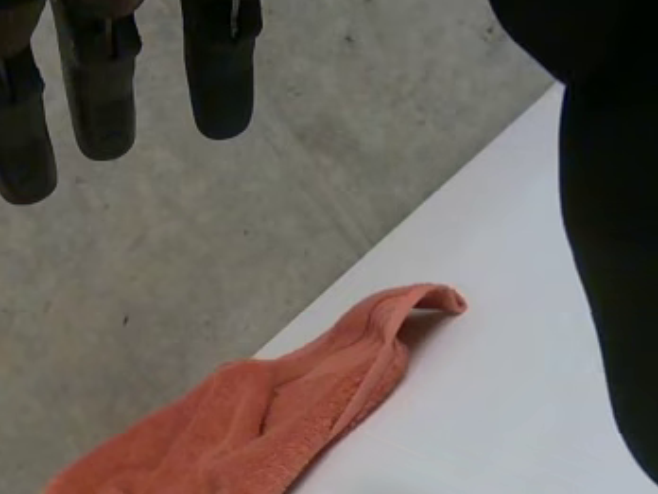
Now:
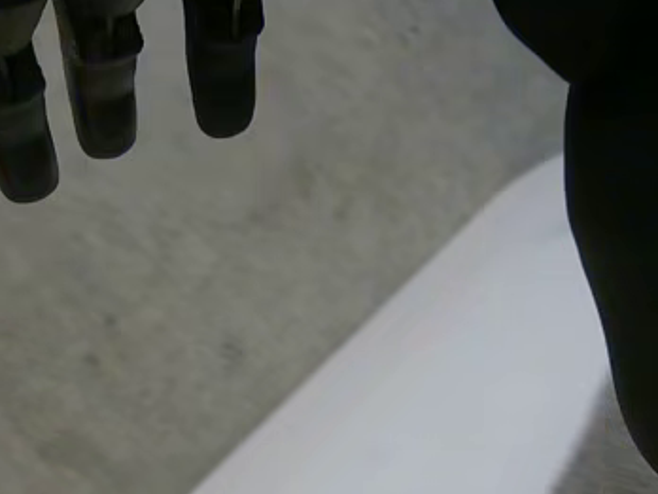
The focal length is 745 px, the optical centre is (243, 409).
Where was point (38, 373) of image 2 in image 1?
[298, 52]
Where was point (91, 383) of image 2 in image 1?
[349, 64]
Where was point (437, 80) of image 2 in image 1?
out of view
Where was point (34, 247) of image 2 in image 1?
out of view
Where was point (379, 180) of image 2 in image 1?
out of view
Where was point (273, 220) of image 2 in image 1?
out of view
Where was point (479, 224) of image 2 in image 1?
out of view
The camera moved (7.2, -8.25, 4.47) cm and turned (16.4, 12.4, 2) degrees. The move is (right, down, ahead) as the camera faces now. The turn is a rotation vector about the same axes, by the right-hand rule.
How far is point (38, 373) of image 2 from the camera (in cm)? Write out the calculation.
Match in image 1: (298, 52)
Lens distortion: small
Without the rotation = (298, 52) rotated by (-16.4, -12.4, -2) degrees = (129, 288)
Parallax in x = 129 - 38 = 91 px
Pixels from centre = 129 - 243 = -114 px
Depth = (focal length × move right - pixels from centre × move ahead) / parallax = (745 × 7.2 - (-114) × 4.47) / 91 = (5364 - (-509.58)) / 91 = 5873.58 / 91 = 64.5 cm
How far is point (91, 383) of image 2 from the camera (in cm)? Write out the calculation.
Match in image 1: (349, 64)
Lens distortion: small
Without the rotation = (349, 64) rotated by (-16.4, -12.4, -2) degrees = (176, 300)
Parallax in x = 176 - 91 = 85 px
Pixels from centre = 176 - 243 = -67 px
Depth = (focal length × move right - pixels from centre × move ahead) / parallax = (745 × 7.2 - (-67) × 4.47) / 85 = (5364 - (-299.49)) / 85 = 5663.49 / 85 = 66.6 cm
